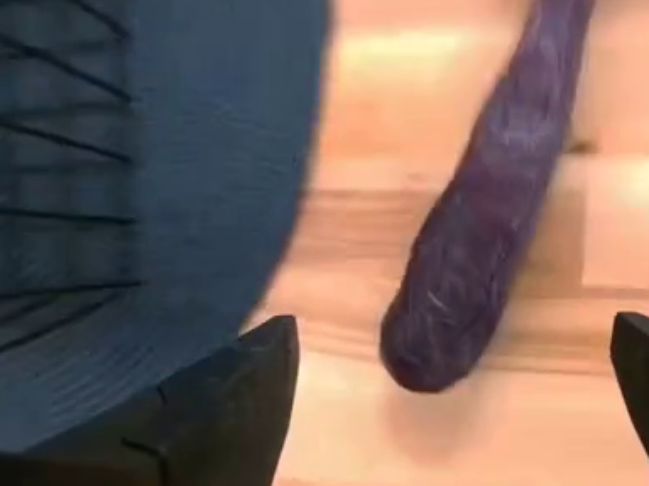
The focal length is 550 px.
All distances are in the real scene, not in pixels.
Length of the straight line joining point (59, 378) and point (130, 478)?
My estimate is 22.9 centimeters.

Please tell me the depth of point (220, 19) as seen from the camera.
Its depth is about 23.0 centimeters.

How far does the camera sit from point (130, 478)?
I'd estimate 5.6 centimeters.

